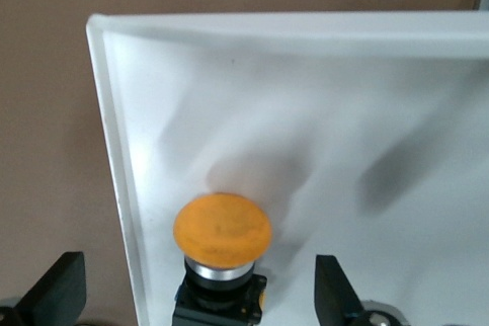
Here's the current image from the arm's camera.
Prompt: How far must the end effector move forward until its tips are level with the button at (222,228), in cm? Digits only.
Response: 0.7

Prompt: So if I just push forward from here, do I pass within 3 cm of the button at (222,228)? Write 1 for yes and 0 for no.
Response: 1

